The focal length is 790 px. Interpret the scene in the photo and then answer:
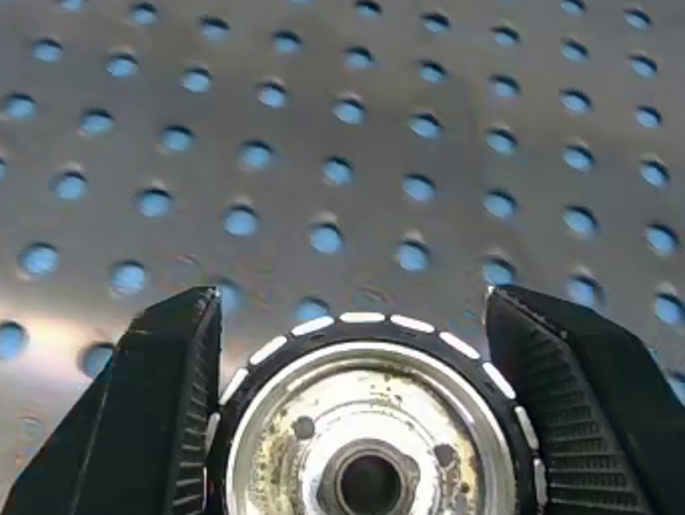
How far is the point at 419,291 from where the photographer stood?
0.160 metres

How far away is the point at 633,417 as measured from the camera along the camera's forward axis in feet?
0.239

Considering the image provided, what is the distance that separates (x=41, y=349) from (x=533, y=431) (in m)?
0.091

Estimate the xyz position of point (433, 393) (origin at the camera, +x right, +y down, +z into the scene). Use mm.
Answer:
(10, 14, 87)

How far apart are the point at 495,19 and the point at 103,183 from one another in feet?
0.357

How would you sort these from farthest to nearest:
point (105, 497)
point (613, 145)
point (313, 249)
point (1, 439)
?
point (613, 145), point (313, 249), point (1, 439), point (105, 497)

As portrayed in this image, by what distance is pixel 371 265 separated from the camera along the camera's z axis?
6.33 inches

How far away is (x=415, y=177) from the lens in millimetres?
174

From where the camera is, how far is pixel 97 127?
165 mm

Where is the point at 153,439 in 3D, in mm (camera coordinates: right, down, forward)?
(-16, 16, 67)

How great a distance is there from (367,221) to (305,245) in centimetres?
1.5

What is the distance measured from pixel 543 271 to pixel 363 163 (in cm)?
4.4

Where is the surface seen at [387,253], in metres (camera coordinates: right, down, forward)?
(0.009, -0.001, 0.163)

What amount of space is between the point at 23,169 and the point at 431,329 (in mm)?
105

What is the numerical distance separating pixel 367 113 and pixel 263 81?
0.082 feet

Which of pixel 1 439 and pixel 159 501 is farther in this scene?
pixel 1 439

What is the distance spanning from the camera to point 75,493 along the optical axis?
6.3 centimetres

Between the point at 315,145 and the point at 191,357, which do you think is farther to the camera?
the point at 315,145

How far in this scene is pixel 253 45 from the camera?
18.5 centimetres

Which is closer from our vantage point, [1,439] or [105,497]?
[105,497]

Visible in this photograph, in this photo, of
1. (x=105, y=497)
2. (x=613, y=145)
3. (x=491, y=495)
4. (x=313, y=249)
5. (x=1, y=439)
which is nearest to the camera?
(x=105, y=497)

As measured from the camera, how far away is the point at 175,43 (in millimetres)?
181

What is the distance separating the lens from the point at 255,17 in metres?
0.190
